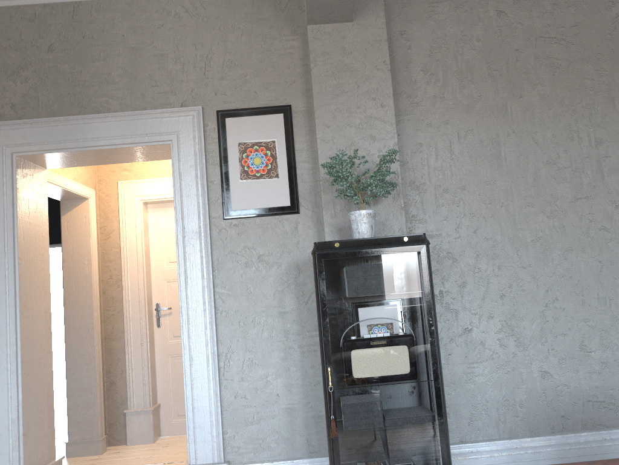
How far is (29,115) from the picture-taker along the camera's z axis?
3260mm

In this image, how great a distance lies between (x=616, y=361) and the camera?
10.4 ft

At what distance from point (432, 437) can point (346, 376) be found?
488 millimetres

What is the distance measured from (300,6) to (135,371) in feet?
11.3

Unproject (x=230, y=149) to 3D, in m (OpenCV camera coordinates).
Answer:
(-0.62, -0.50, 3.25)

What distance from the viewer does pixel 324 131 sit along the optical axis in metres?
3.08

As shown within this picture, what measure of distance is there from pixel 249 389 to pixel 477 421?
1.34 m

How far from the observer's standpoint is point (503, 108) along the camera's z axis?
3.32 m

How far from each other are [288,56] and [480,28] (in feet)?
4.00

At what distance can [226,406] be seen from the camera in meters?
3.10

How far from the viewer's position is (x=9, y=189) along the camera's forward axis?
319 cm

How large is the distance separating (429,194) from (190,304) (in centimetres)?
157

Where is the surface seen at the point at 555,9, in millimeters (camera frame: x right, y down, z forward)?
(1414, -1407, 3391)

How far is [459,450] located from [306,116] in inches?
84.8

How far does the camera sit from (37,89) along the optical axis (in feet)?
10.7

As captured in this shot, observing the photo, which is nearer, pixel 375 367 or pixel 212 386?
pixel 375 367

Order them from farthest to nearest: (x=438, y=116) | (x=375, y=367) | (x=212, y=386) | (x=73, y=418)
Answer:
(x=73, y=418), (x=438, y=116), (x=212, y=386), (x=375, y=367)

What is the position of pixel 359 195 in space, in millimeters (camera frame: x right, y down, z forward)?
(138, -192, 2769)

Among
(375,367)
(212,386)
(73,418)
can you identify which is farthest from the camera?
(73,418)

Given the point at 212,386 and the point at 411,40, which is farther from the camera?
the point at 411,40

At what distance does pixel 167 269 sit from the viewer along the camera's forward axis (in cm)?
514

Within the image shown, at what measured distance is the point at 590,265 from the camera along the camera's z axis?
3.22 metres

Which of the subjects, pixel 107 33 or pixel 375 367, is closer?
pixel 375 367
